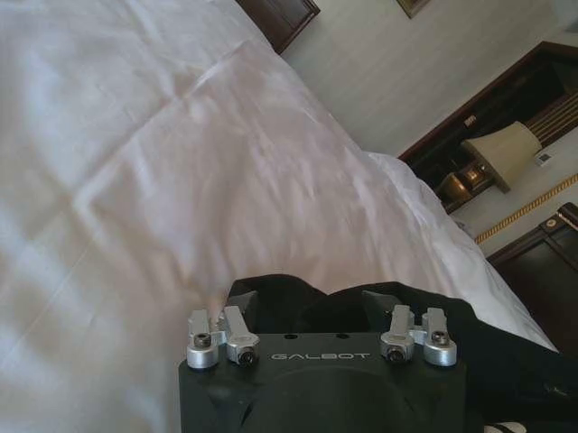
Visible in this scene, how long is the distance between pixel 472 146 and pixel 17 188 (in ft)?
8.06

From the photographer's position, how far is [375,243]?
61.6 cm

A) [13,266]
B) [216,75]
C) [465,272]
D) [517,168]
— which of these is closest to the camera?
[13,266]

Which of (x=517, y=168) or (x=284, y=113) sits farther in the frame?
(x=517, y=168)

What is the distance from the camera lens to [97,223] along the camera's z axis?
19.1 centimetres

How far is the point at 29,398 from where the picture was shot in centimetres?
11.8

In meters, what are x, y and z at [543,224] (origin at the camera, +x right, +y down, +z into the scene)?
(1.360, 0.015, 1.895)

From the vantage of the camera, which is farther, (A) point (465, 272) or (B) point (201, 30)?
(A) point (465, 272)

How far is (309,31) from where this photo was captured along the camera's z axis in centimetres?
292.6

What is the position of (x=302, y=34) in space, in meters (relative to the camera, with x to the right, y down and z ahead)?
(0.100, -1.554, 2.940)

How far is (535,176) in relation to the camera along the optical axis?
220.4cm

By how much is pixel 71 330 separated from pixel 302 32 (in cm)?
322.7

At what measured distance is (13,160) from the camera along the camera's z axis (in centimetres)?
17.8

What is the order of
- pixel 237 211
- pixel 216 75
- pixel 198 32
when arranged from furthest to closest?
pixel 198 32, pixel 216 75, pixel 237 211

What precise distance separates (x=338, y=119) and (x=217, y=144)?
3139 mm

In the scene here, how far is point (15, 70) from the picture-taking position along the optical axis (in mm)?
223

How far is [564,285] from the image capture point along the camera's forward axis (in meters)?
1.67

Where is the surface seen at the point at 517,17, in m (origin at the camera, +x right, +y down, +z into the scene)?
(1.865, -1.678, 2.898)

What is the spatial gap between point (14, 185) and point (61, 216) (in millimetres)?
24

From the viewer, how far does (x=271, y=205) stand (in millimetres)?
392

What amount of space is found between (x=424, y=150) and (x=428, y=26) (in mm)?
1044

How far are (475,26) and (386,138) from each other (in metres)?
1.14
